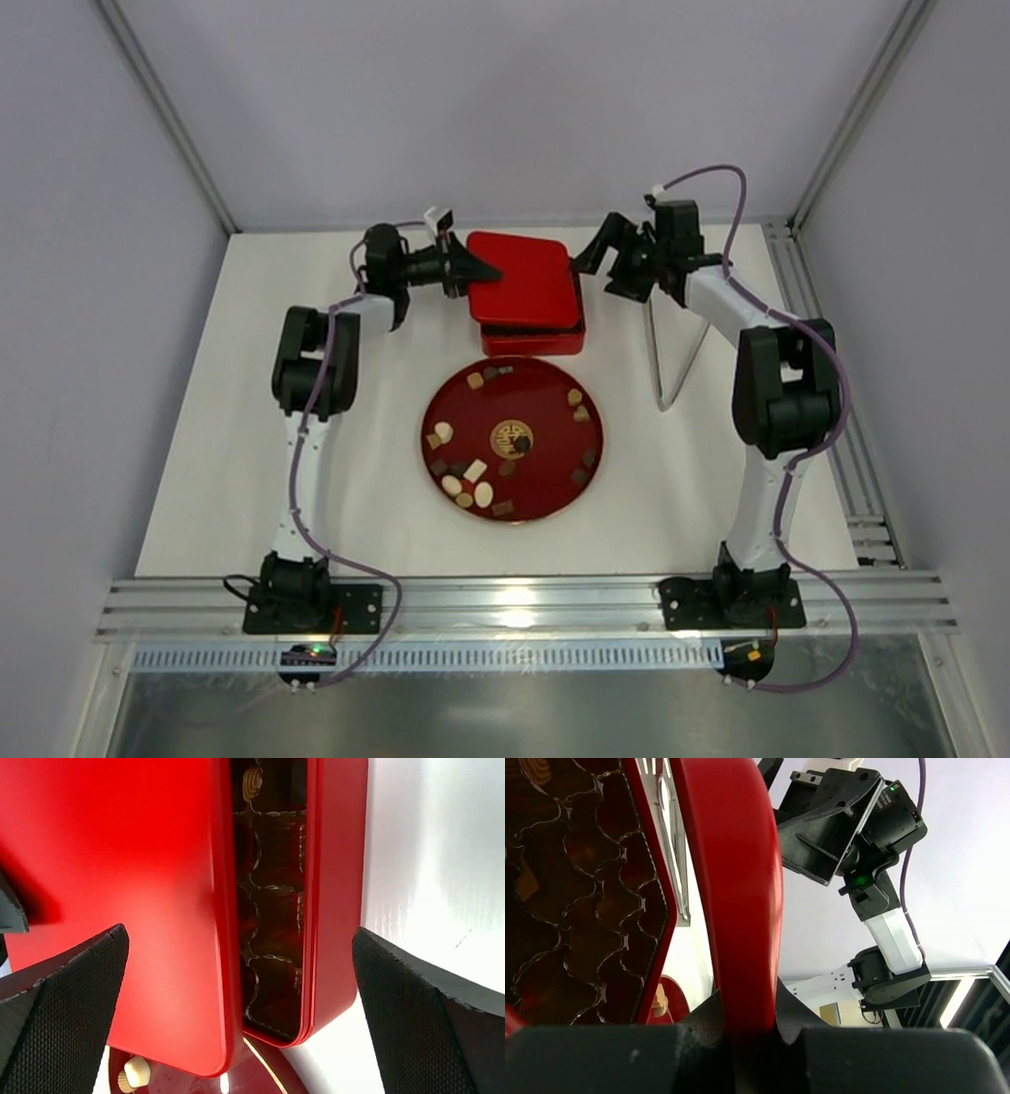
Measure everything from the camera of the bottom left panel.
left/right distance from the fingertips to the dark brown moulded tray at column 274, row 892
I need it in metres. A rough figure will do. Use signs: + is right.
0.02

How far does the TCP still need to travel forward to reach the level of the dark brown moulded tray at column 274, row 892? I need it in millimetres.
62

